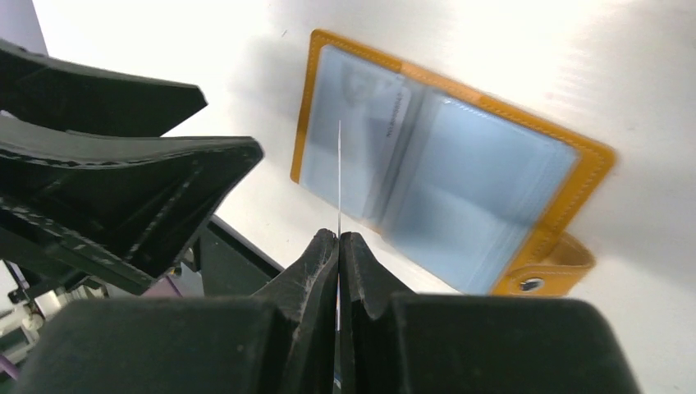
(1) Estimate the physical length of the card holder seen at (469, 180) from the picture. Roughly is fine.
Solution: 162 millimetres
(2) Length of the straight line joining the card holder seen at (469, 180) and the tan-orange wallet seen at (551, 262)? Roughly is fine.
Solution: 53 millimetres
(3) What's the depth of the tan-orange wallet seen at (551, 262) in this frame? Roughly is fine.
Solution: 165 millimetres
